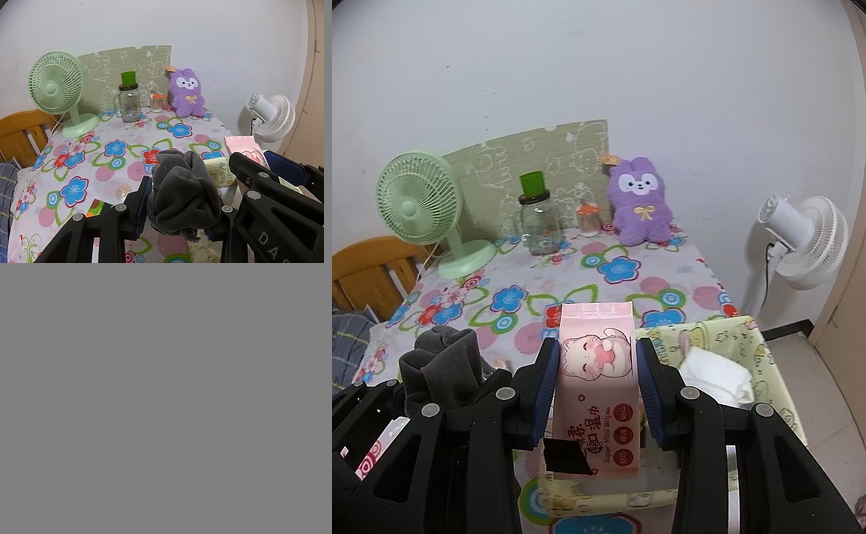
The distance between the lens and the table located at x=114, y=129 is fifty-two centimetres.
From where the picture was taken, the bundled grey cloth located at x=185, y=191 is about six centimetres away.
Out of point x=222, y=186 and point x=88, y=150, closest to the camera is point x=222, y=186.
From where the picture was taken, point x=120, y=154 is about forty centimetres away.
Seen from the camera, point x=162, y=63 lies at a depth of fifty-nine centimetres.
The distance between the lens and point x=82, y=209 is twenty-five centimetres.
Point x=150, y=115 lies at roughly sixty centimetres from the camera.
